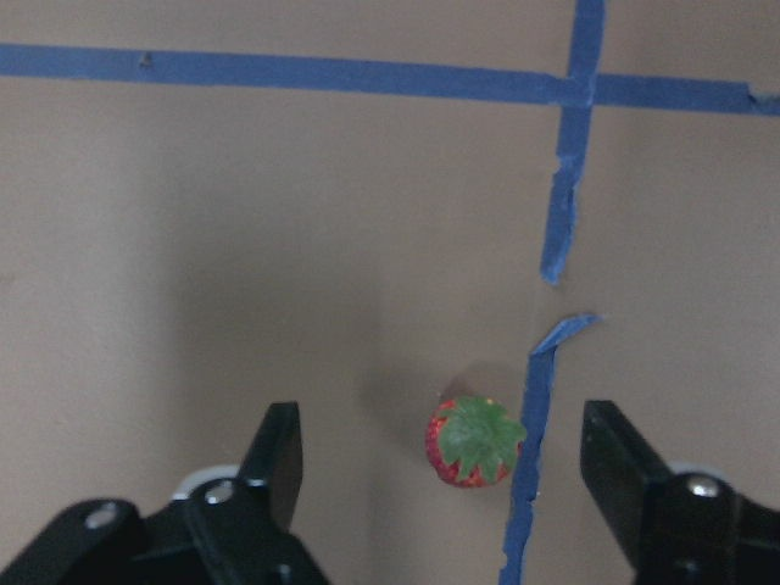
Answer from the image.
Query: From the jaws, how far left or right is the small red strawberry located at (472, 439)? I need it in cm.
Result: Roughly 1.1 centimeters to the right.
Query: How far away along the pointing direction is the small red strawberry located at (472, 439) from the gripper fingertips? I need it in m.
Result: Roughly 0.016 meters ahead of the tips.
